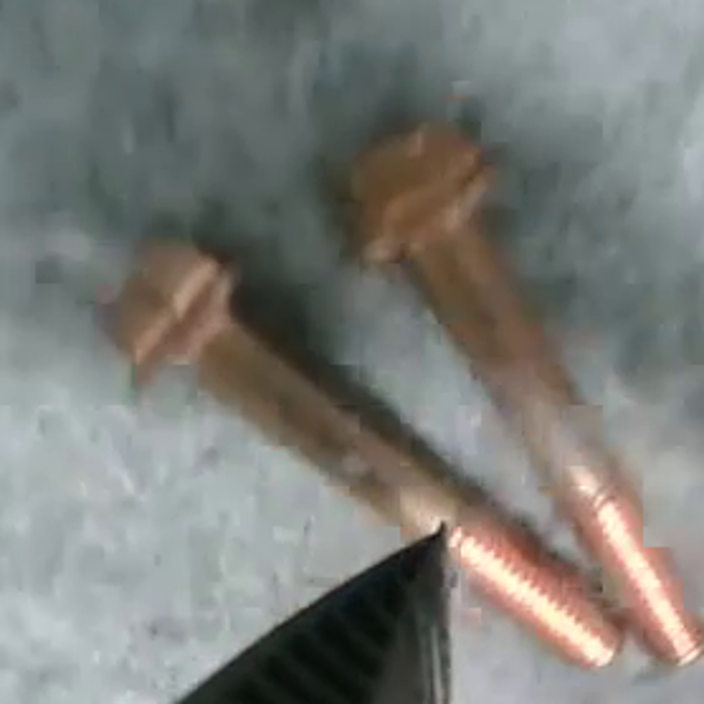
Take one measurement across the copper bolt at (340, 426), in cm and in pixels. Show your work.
Real size ≈ 6.5 cm
Edge pixels: (125, 286), (577, 580)
Size in the image = √((577 - 125)² + (580 - 286)²) = 539 px
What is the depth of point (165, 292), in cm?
12.5
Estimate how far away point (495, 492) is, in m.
0.143
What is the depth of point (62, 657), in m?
0.150
